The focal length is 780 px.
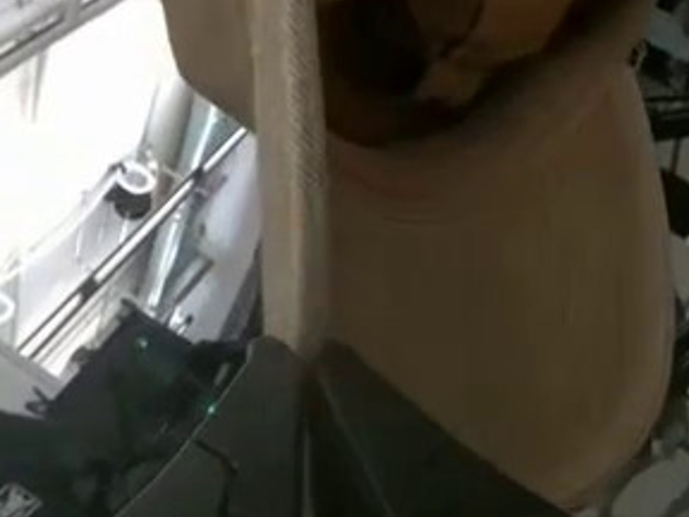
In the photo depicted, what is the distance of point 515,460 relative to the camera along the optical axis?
0.161 metres

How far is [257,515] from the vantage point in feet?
0.199

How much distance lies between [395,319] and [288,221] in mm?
62

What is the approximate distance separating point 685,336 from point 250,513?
871 mm

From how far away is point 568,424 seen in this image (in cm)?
16.4

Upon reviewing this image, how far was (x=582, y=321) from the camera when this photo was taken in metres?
0.169

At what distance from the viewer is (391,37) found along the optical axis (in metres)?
0.169

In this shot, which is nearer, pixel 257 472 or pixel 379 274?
pixel 257 472

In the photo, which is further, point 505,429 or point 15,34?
point 15,34

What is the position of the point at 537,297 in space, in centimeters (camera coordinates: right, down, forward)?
(3.9, 0.8, 16.8)

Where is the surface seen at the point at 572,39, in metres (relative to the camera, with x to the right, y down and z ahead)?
(0.050, -0.049, 0.181)

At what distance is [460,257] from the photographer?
16.6 centimetres

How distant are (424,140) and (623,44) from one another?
0.050 meters

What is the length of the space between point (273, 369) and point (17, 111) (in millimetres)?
3924

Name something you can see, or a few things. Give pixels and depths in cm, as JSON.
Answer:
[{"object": "fabric", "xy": [496, 219], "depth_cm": 17.0}]

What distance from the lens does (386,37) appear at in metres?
0.169

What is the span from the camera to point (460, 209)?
6.60 inches

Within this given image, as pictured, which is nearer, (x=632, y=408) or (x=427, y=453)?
(x=427, y=453)
